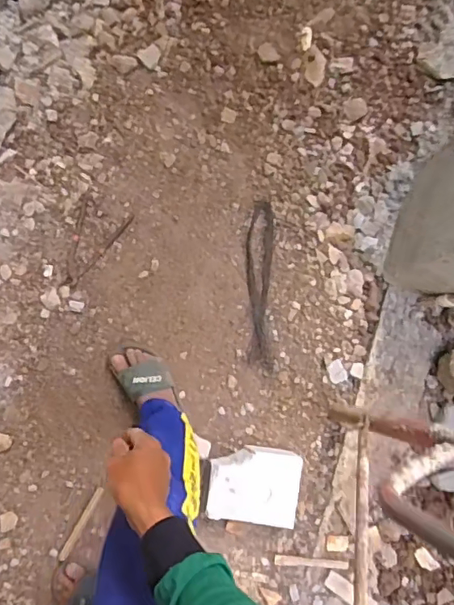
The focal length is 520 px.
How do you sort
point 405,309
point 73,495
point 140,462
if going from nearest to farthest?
point 140,462, point 73,495, point 405,309

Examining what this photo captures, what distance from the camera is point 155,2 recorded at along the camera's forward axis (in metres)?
1.32

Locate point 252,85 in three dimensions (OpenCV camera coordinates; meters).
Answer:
(0.065, -0.553, 1.343)

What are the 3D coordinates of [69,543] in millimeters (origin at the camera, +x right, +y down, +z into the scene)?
(-354, 542, 1160)

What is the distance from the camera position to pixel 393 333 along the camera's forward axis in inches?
51.46

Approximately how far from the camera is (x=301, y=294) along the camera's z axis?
1309mm

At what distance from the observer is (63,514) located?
1.18 m

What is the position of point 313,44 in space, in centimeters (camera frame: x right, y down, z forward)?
(22.3, -66.8, 136.8)

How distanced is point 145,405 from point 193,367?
165 millimetres

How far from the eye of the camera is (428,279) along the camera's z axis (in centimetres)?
119.5

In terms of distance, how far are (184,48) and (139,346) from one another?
2.483 ft

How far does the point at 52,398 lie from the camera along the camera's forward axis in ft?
3.93

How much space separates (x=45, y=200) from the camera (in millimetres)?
1239

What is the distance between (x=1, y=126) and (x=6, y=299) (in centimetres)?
40.4

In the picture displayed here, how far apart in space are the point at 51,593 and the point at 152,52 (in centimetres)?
129.7

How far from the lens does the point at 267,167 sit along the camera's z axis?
4.355 feet

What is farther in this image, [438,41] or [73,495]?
[438,41]

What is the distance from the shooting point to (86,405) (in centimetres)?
121.0

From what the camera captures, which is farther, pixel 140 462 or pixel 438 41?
pixel 438 41

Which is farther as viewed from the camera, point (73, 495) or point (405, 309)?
point (405, 309)

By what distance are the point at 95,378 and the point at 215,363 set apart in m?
0.28

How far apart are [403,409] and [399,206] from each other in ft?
1.67

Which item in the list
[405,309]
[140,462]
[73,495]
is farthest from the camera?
[405,309]
